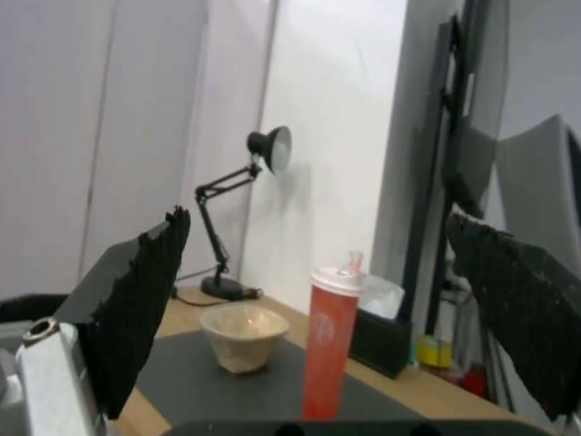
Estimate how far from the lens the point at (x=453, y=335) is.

It's roughly 1.77 metres from the lens.

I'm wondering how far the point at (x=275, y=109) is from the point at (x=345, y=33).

Around 0.34 metres, point to point.

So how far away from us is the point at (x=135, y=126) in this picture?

It's 1.21 metres away.

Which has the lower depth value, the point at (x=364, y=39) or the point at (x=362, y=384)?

The point at (x=362, y=384) is closer.

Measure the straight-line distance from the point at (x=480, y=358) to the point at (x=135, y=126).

Estimated: 2.87 metres.

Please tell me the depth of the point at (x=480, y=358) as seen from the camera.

2.57 metres or so.

